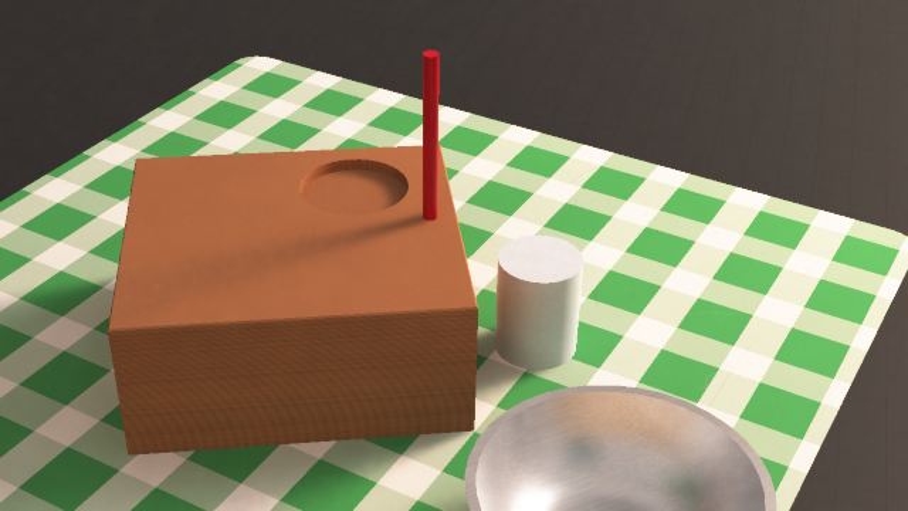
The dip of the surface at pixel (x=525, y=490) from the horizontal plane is 45°.
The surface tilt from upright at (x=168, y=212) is 90°.
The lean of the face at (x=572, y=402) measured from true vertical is 22°.
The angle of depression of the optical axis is 34°.
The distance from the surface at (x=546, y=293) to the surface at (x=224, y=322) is 10 cm.
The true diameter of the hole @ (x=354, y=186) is 4 cm.
